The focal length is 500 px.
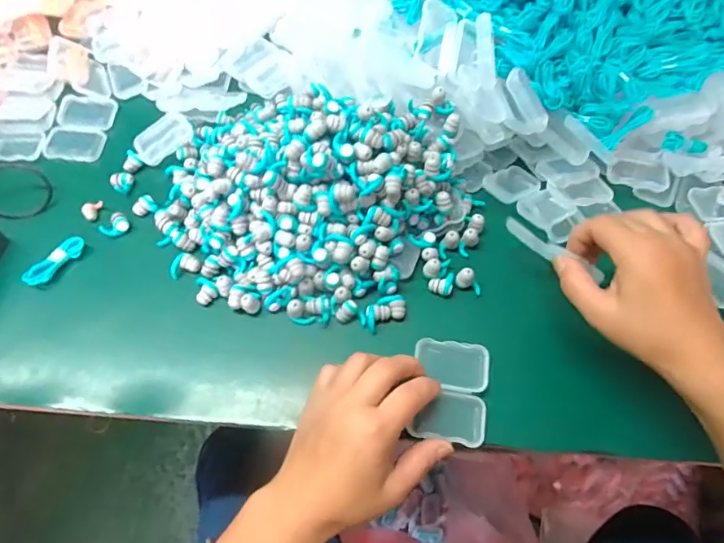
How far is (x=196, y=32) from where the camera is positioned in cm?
53.0

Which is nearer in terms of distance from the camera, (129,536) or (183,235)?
(183,235)

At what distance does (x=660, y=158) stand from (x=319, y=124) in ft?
1.05

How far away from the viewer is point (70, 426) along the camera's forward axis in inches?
42.60

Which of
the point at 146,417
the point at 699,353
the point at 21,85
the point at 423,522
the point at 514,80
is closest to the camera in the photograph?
the point at 699,353

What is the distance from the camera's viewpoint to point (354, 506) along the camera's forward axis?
12.09 inches

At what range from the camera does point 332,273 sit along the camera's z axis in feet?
1.33

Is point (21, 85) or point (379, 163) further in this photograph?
point (21, 85)

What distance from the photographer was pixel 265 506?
1.023 feet

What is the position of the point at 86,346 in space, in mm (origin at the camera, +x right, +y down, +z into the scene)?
(-225, 61, 407)

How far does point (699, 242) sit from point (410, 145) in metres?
0.22

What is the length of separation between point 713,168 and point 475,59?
24.8 centimetres

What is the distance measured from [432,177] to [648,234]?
16.9 centimetres

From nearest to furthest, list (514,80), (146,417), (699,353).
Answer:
(699,353), (146,417), (514,80)

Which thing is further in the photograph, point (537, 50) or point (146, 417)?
point (537, 50)

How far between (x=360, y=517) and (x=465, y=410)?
10.8 cm

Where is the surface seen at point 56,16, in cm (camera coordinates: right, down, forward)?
(-34.2, -28.6, 56.0)

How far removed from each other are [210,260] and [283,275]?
69 millimetres

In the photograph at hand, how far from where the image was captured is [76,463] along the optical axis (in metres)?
1.05

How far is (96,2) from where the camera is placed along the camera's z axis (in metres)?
0.57

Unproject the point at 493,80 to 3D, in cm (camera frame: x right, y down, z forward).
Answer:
(11.4, -16.7, 43.2)

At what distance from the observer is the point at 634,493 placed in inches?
36.08

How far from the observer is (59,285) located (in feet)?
1.40
